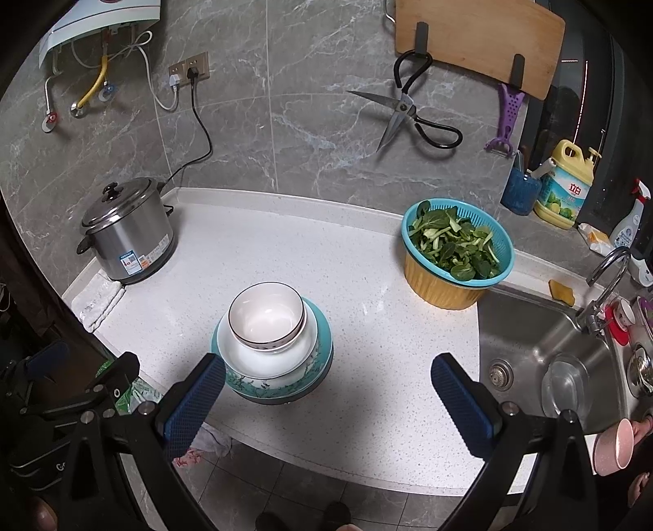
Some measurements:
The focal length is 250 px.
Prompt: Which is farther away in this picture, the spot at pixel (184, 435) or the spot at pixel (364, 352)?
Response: The spot at pixel (364, 352) is further.

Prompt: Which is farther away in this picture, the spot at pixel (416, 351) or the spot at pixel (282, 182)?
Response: The spot at pixel (282, 182) is further.

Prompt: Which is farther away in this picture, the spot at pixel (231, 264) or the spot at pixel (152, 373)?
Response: The spot at pixel (231, 264) is further.

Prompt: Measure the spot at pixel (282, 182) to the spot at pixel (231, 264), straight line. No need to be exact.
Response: roughly 279 mm

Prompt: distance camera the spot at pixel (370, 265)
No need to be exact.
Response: The camera is 598 mm from the spot at pixel (370, 265).

